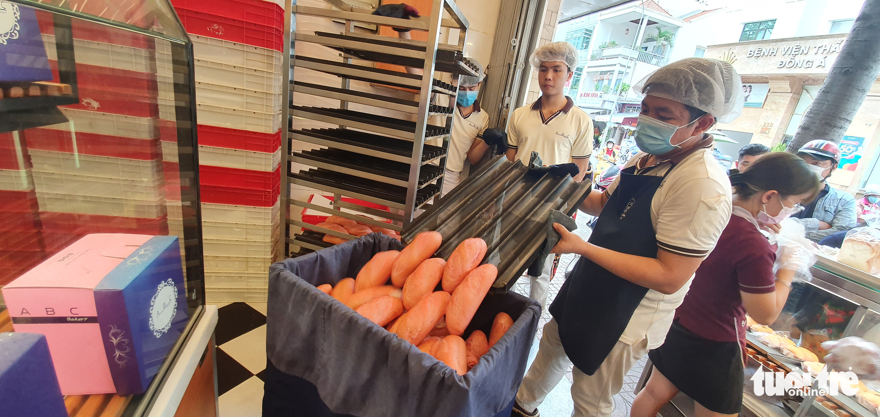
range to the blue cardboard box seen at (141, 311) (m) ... 0.591
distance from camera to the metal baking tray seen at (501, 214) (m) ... 0.975
